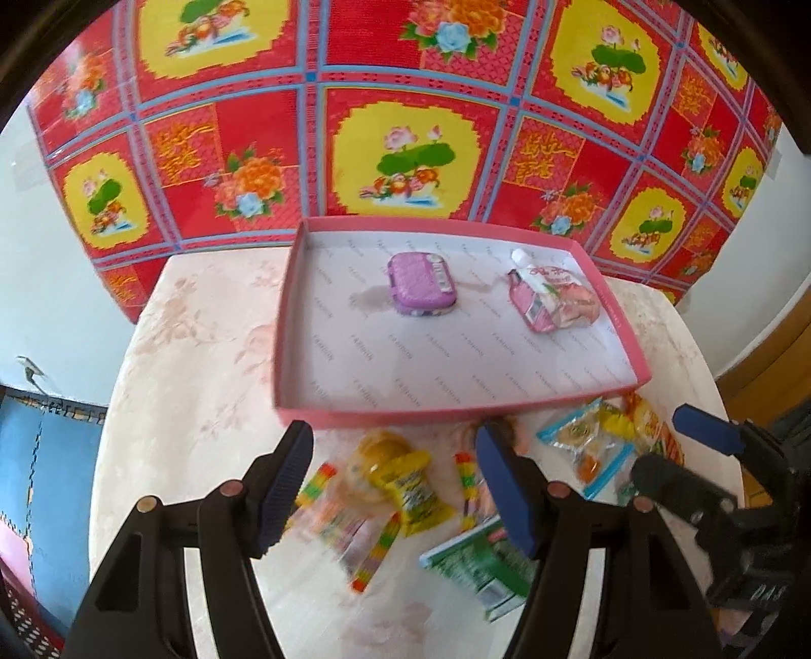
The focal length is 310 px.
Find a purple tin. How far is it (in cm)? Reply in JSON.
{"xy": [424, 289], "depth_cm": 22.3}
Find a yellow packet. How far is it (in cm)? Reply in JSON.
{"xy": [401, 477], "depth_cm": 14.6}
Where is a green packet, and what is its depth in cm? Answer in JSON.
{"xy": [480, 559], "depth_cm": 11.1}
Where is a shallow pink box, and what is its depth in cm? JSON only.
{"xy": [353, 362], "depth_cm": 20.4}
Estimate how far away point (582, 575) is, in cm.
4.2
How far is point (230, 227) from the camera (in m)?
0.24
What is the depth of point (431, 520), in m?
0.15
